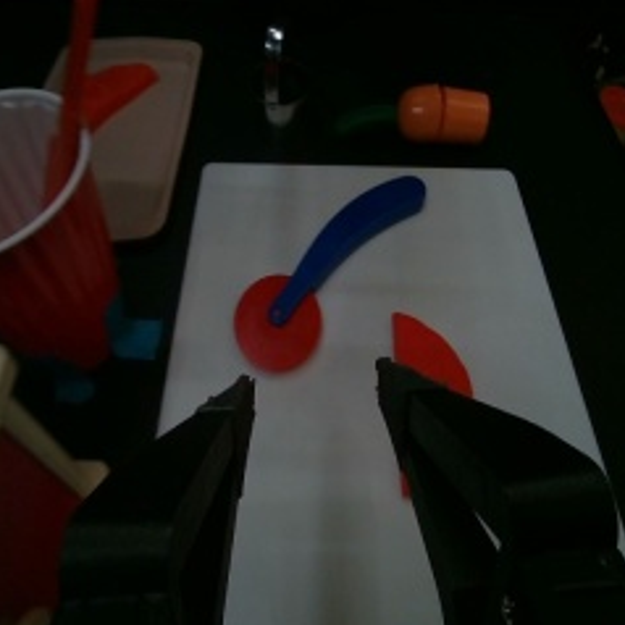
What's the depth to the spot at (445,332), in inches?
About 11.6 in
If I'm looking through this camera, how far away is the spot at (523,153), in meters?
About 0.381 m
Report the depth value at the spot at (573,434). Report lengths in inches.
About 10.4 in
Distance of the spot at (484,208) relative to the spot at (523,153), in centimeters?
About 7.4 cm
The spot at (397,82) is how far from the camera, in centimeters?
About 42.4 cm
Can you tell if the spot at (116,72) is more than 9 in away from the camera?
Yes
